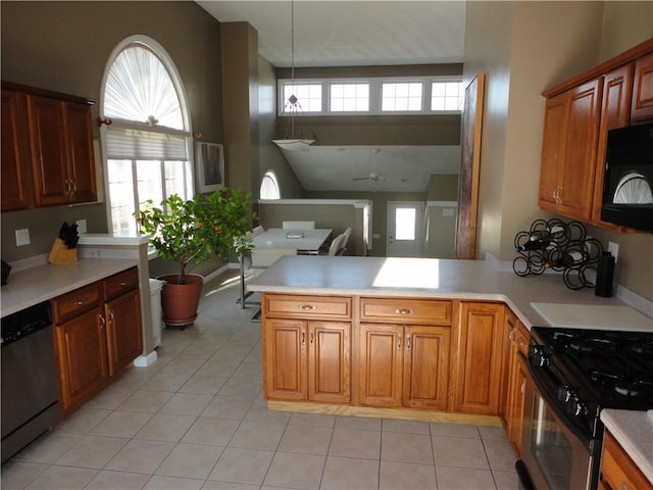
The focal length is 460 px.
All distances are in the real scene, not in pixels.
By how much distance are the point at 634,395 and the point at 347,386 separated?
168 cm

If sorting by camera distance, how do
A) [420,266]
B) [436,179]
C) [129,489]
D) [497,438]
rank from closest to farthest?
[129,489] < [497,438] < [420,266] < [436,179]

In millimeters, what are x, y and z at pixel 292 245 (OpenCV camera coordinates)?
(-392, 6, 5262)

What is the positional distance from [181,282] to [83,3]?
2.53 m

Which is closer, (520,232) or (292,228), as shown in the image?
(520,232)

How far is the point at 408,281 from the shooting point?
285 cm

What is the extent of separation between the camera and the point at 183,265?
14.6ft

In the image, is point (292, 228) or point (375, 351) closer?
point (375, 351)

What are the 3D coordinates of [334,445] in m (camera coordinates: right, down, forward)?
(0.04, 1.15, 2.64)

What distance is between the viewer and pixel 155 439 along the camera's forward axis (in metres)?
2.69

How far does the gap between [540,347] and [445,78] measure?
8.09 metres

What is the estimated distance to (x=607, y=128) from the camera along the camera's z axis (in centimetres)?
213

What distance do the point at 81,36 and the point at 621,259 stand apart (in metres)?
4.27

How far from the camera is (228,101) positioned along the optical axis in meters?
7.04

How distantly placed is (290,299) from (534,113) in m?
2.00

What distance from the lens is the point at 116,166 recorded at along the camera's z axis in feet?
14.6

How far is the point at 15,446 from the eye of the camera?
2.40 meters

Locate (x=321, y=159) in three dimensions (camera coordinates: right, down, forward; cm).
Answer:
(-10, -191, 1030)

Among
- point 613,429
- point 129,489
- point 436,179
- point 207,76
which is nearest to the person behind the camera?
point 613,429

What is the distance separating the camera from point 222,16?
6551 mm

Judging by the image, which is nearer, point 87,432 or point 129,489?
point 129,489

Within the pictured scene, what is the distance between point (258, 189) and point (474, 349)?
564 centimetres

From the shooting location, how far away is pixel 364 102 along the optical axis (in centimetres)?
938
